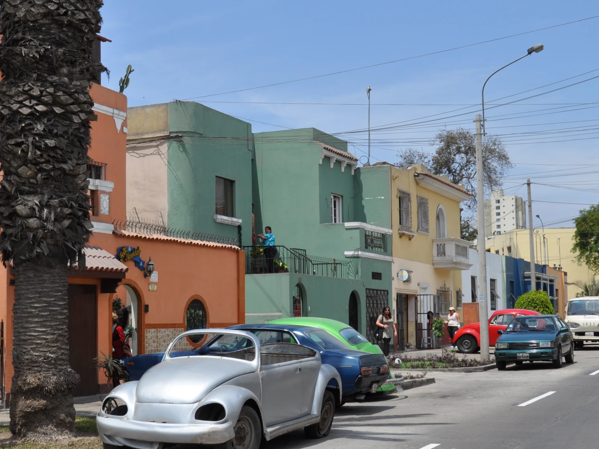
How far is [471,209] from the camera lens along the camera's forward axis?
58.5m

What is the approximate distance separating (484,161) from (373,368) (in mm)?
38076

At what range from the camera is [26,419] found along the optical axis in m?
10.6

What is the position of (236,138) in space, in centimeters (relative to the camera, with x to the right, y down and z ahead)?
(-223, -304, 2964)

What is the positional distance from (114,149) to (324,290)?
11.0 metres

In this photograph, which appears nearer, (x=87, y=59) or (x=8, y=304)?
(x=87, y=59)

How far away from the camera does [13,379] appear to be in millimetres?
10775

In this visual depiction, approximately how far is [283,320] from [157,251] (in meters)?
4.11

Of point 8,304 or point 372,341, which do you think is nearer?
point 8,304

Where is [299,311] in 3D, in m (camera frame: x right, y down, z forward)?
(-0.01, 2.84, 27.46)

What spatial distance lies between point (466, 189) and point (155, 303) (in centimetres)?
3353

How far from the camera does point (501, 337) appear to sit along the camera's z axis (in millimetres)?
25272

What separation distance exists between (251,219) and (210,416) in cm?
2116

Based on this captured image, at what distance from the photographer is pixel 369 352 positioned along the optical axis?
52.9ft

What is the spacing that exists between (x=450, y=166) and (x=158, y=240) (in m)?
36.3

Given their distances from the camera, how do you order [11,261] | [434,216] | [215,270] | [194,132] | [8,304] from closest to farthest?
[11,261]
[8,304]
[215,270]
[194,132]
[434,216]

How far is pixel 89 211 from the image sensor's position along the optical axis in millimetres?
11593

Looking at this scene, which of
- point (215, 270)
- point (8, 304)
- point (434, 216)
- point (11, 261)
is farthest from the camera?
point (434, 216)

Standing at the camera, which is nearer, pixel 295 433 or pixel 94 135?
pixel 295 433

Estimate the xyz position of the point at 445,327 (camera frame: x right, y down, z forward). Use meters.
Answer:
(6.59, 4.68, 37.99)

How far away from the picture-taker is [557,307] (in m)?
66.8

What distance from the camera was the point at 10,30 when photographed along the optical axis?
37.2ft

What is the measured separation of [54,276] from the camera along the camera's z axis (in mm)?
10955
